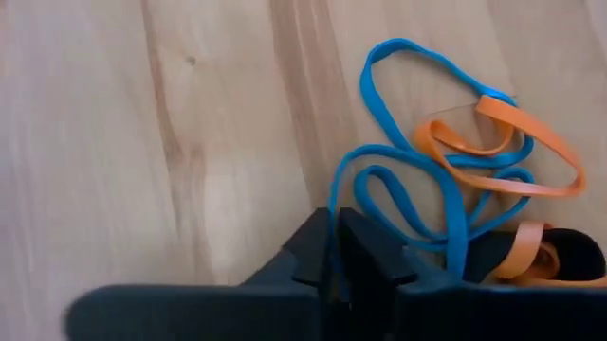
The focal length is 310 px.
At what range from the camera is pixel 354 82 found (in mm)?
120

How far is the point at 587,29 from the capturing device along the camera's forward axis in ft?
0.440

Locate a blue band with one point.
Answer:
(380, 185)

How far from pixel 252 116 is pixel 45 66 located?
0.077 meters

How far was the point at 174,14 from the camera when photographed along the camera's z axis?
0.118m

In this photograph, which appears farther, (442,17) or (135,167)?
(442,17)

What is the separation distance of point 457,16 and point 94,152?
0.153m

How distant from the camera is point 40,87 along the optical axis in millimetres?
109

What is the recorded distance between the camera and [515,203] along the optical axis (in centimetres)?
11.7

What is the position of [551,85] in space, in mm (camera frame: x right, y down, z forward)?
(104, -37, 128)

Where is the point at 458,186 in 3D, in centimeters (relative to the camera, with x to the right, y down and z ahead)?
(5.6, 0.5, 11.3)

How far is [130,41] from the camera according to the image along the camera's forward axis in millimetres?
114

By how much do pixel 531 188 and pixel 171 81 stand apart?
0.443 ft

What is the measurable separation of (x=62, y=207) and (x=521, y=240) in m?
0.151

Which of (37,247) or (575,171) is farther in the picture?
(575,171)

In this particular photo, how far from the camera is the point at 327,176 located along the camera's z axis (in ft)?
0.372

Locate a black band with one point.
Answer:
[574,247]

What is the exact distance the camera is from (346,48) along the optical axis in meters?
0.122
